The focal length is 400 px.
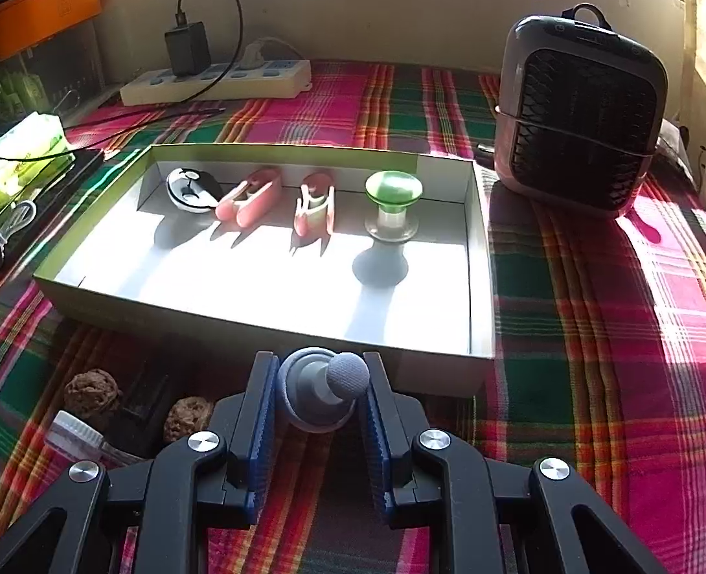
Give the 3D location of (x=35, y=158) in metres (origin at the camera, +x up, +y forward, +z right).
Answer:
(0.130, 0.300, -0.326)

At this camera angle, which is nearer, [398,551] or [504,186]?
[398,551]

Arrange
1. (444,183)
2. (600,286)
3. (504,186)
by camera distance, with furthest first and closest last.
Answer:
(504,186) → (444,183) → (600,286)

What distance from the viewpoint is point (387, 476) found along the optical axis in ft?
0.241

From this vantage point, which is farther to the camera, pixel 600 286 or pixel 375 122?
pixel 375 122

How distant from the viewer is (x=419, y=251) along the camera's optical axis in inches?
9.30

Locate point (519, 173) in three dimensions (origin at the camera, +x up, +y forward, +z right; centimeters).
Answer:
(7.7, 25.6, 11.9)

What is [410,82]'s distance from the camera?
17.37 inches

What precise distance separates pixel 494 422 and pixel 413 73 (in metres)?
0.449

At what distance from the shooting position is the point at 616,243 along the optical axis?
24.4 centimetres

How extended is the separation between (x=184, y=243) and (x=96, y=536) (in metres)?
0.215

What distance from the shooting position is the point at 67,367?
180mm

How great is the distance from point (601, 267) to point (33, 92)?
2.228ft

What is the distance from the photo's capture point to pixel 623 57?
17.3 cm

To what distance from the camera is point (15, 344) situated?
0.186 m

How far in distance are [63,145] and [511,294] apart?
17.71 inches

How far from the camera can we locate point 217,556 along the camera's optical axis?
12.6cm

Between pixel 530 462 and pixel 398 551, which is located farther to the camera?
pixel 530 462

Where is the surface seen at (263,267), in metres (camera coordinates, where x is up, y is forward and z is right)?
(0.011, 0.228, -0.052)

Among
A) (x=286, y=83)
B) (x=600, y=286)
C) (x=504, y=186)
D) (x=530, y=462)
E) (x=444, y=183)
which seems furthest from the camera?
(x=286, y=83)

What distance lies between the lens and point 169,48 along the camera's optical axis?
392mm

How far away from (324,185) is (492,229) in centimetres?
11.5

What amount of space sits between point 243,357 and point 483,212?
0.473ft
